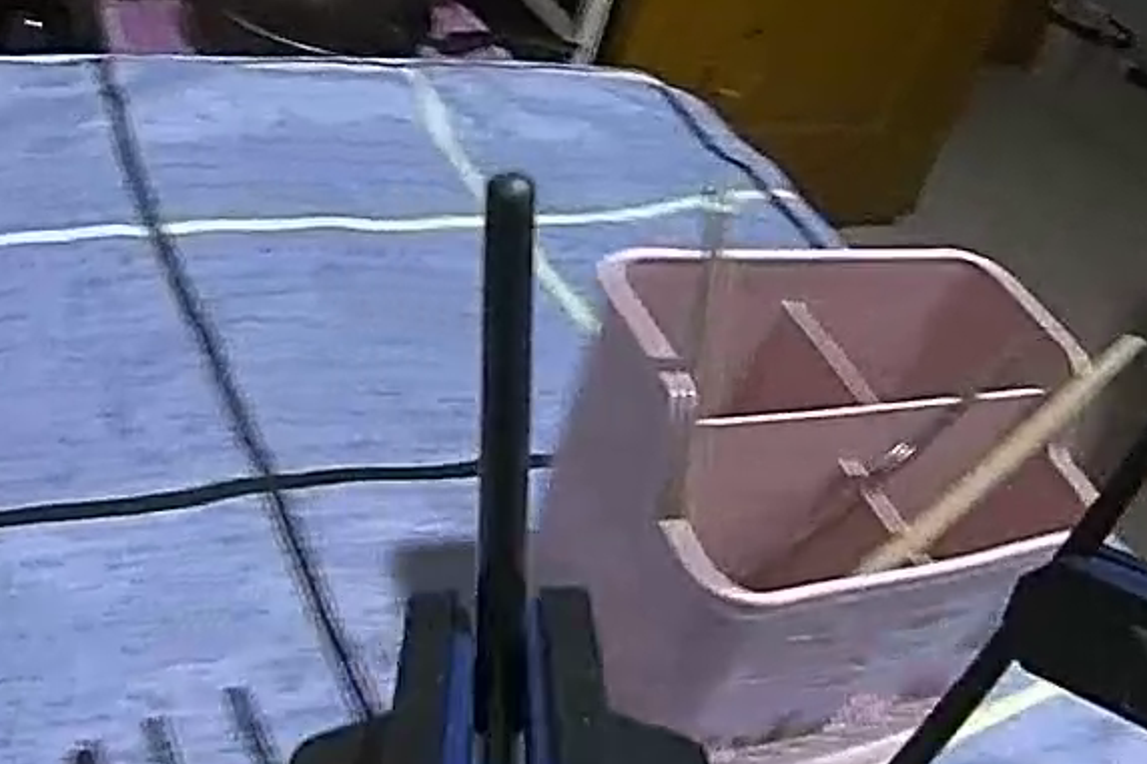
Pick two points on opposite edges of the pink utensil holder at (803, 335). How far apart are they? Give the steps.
Physical span ≈ 13.9 cm
Edges: (810, 252), (814, 727)
Apparent span = √((814 - 810)² + (727 - 252)²) = 475 px
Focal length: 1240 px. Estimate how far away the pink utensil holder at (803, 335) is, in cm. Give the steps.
Distance from the camera = focal length × physical span / apparent span = 1240 × 13.9 / 475 = 36.3 cm
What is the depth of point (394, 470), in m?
0.43
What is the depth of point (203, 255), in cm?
50.6
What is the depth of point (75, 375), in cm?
42.9
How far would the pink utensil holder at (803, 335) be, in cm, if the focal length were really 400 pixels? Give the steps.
Distance from the camera = focal length × physical span / apparent span = 400 × 13.9 / 475 = 11.7 cm
